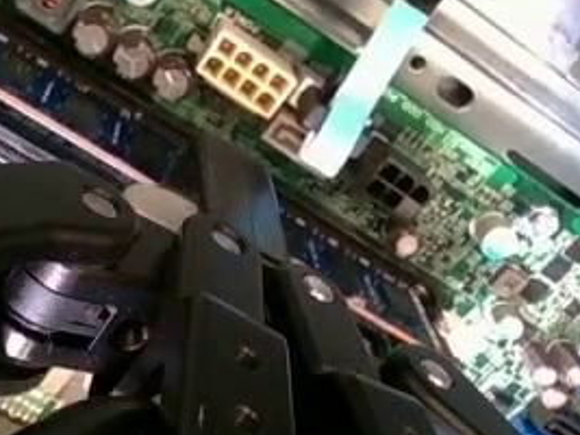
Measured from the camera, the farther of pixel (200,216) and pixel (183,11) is pixel (183,11).
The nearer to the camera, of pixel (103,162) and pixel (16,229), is pixel (16,229).
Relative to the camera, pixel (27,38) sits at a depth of 6.5 in.
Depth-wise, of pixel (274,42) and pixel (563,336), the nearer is pixel (274,42).
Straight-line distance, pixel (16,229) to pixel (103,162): 2.6 in.
